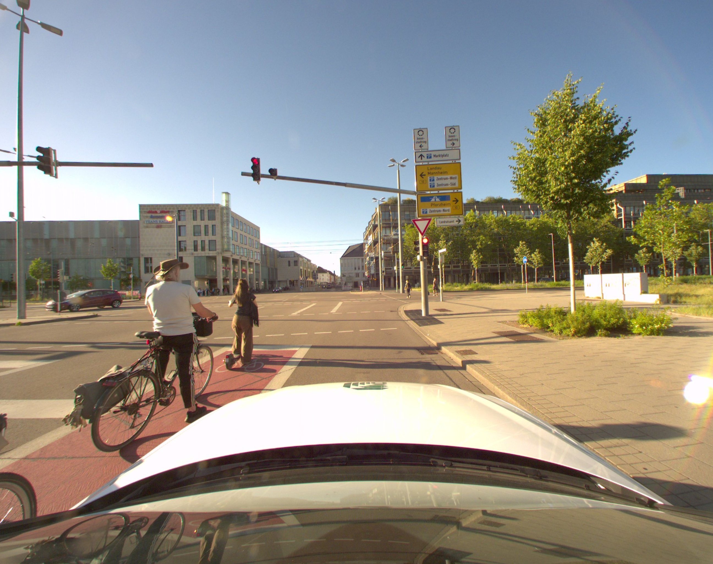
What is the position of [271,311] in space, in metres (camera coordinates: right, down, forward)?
(-4.82, 1.66, 14.27)

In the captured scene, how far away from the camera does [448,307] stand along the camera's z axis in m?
14.0

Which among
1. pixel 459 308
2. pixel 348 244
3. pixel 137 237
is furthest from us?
pixel 137 237

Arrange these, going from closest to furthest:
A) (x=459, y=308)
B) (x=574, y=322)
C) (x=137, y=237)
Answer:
(x=574, y=322) < (x=459, y=308) < (x=137, y=237)

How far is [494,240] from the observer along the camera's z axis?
57.9 meters

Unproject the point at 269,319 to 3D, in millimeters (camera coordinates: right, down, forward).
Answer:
(-3868, 1606, 11242)

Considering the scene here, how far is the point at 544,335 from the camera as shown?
6.39 m

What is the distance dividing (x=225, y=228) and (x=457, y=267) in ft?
187

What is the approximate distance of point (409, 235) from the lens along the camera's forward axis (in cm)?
5618

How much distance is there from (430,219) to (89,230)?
80587 millimetres

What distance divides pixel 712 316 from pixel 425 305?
390 inches

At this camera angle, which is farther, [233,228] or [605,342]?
[233,228]

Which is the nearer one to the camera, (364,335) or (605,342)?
(605,342)

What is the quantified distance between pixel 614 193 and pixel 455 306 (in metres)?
8.36

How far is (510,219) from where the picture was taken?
5695 centimetres

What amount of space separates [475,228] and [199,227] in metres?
62.6

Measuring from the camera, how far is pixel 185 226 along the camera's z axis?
6106 centimetres

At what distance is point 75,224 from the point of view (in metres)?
59.4

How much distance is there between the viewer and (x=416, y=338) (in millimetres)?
7053

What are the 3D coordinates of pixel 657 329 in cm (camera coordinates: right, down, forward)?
(651, 106, 587)

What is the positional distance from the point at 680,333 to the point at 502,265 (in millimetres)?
70510

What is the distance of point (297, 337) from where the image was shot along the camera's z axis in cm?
746

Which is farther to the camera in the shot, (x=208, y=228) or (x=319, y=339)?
(x=208, y=228)
